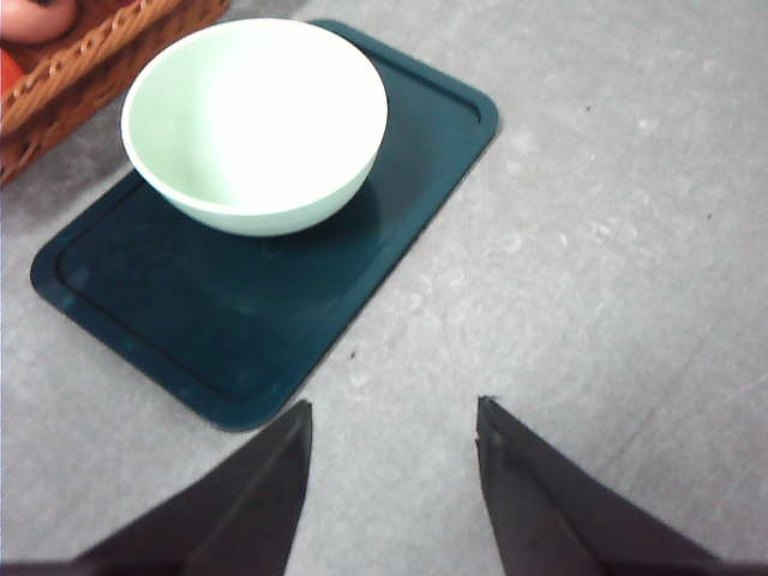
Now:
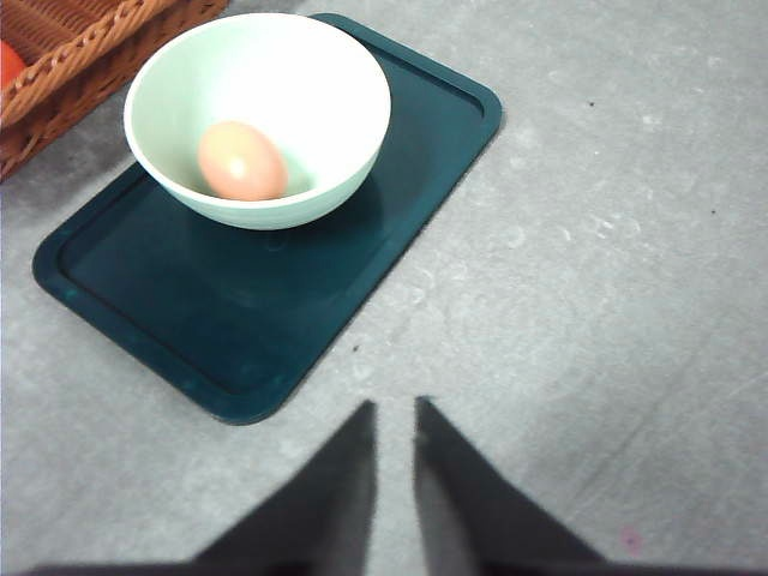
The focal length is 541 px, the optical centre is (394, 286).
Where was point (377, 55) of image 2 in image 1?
[374, 61]
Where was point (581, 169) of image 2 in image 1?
[578, 174]
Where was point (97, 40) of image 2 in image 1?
[95, 47]
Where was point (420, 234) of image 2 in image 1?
[417, 240]
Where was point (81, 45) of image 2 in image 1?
[78, 52]
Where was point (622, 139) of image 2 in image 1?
[618, 144]
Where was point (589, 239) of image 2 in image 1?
[586, 244]
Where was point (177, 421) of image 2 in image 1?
[174, 429]
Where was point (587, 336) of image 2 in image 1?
[584, 341]
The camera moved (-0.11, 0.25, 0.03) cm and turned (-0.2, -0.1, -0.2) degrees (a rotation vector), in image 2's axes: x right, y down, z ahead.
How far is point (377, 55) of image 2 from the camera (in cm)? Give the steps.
In image 1: (374, 61)
Lens distortion: small
With the camera's turn undone = (374, 61) rotated by (0.2, 0.1, 0.2) degrees = (376, 59)
Disparity in y = 59 - 55 = 4 px, too small to triangulate
Estimated depth ≈ 38.3 cm
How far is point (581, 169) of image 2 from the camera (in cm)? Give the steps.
In image 1: (578, 174)
Lens distortion: small
With the camera's turn undone = (578, 174) rotated by (0.2, 0.1, 0.2) degrees = (580, 173)
Disparity in y = 173 - 169 = 4 px, too small to triangulate
Estimated depth ≈ 34.8 cm
